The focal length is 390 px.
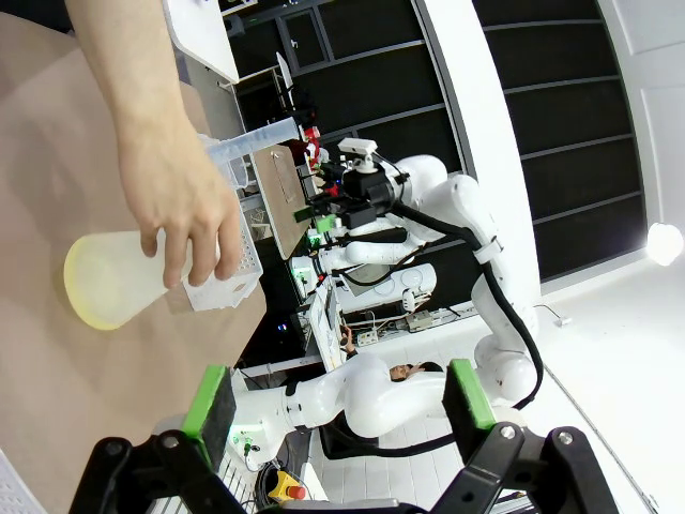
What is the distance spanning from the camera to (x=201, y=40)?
3.171 ft

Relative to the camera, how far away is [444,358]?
3.88 m

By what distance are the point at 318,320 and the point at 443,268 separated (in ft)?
10.38

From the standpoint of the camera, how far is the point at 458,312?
463.6 cm

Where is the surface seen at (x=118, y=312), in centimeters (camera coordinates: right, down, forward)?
(-22.1, 4.7, 33.9)

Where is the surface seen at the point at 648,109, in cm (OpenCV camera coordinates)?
(430.4, -216.7, 389.3)

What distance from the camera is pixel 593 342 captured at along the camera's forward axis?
11.584ft

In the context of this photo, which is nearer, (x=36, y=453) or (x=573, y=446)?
(x=573, y=446)

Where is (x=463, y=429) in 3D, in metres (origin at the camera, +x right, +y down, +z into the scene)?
(0.043, 0.058, 0.122)

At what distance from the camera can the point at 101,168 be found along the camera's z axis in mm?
432

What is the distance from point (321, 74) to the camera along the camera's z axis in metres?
4.21

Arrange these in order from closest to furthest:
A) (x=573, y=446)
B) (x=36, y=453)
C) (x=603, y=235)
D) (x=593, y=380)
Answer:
(x=573, y=446)
(x=36, y=453)
(x=593, y=380)
(x=603, y=235)

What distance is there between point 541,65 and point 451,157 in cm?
181.3

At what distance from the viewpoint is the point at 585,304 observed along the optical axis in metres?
4.22

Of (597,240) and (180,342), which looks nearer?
(180,342)

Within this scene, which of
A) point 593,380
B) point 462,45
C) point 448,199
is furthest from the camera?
point 462,45

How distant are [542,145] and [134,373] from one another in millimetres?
5121

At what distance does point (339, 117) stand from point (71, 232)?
4348 millimetres

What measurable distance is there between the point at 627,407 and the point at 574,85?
4.03 m

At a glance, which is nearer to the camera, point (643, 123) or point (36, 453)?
point (36, 453)

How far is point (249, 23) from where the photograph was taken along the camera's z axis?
3.91 metres

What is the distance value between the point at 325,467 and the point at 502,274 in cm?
280.4

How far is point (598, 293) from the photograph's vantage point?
4313mm
